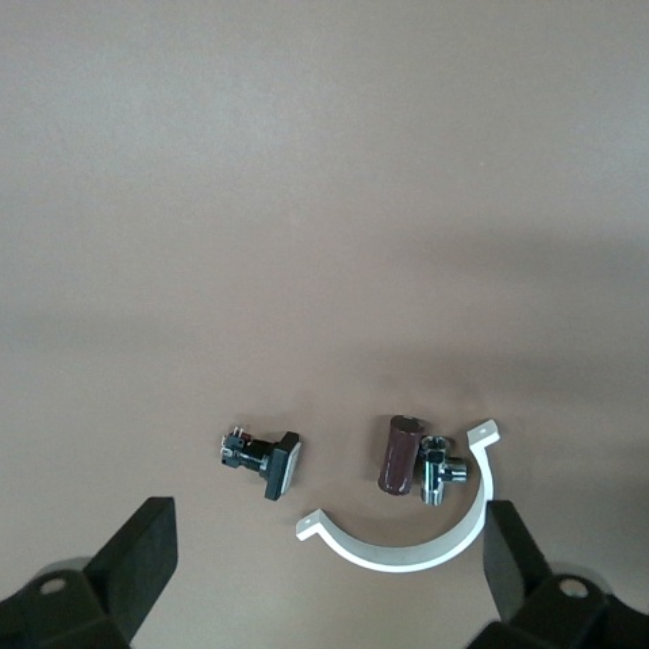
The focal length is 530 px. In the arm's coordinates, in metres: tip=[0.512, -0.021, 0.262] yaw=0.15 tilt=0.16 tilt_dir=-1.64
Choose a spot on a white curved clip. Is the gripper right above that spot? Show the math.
White curved clip: at (375, 557)
Going straight down, the gripper lands at: (361, 325)
Offset right in the image ≈ 0.008 m
Offset up in the image ≈ -0.215 m
Image right, in the arm's axes = (cos(yaw), sin(yaw)) = (cos(0.15), sin(0.15)) = (0.989, 0.149)
Image up, in the arm's axes = (-sin(yaw), cos(yaw)) = (-0.149, 0.989)
Move = offset right × image right + offset up × image up = 0.008 × (0.989, 0.149) + (-0.215) × (-0.149, 0.989) = (0.040, -0.211) m
Goal = tip + move = (0.512, -0.021) + (0.040, -0.211) = (0.552, -0.232) m
Length of the move = √(0.040² + (-0.211)²) = 0.215 m
Lined up (within 0.02 m)? 0.215 ≥ 0.02, so no
